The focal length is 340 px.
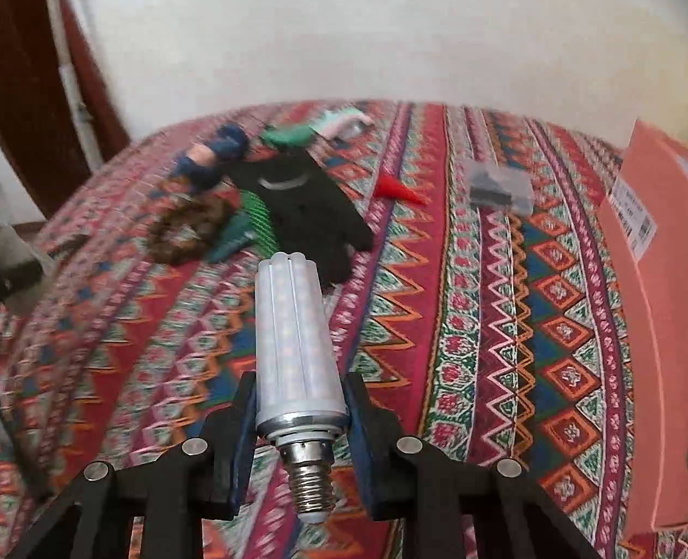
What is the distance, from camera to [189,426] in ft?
0.637

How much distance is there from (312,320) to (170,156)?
19.86 inches

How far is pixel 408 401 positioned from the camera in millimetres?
200

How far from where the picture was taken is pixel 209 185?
0.377 m

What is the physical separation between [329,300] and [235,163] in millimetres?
230

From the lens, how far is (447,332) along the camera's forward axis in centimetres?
22.9

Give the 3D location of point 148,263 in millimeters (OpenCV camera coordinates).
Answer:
(-202, -19, 308)

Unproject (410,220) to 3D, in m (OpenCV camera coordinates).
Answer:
(0.063, -0.055, 0.307)

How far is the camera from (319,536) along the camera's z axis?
0.483 ft

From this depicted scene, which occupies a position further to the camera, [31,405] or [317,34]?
[317,34]

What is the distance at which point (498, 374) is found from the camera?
0.670ft

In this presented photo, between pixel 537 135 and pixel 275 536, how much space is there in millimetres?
577

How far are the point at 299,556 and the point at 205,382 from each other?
13.7cm

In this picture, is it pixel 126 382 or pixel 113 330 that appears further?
pixel 113 330

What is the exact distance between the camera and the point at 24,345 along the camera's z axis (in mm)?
249

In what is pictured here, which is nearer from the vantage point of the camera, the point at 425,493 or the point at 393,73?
the point at 425,493

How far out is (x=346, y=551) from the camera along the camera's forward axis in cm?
14.1

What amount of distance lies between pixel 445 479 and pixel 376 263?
221 mm

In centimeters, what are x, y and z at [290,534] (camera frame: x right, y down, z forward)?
(-2.6, 14.4, 14.8)

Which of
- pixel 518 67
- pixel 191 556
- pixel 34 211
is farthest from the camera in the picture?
pixel 34 211

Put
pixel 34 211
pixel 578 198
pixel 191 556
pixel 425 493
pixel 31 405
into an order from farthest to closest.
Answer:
pixel 34 211 > pixel 578 198 > pixel 31 405 > pixel 425 493 > pixel 191 556

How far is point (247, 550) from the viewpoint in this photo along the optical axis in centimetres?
14.0

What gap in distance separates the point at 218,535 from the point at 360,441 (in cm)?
14.4
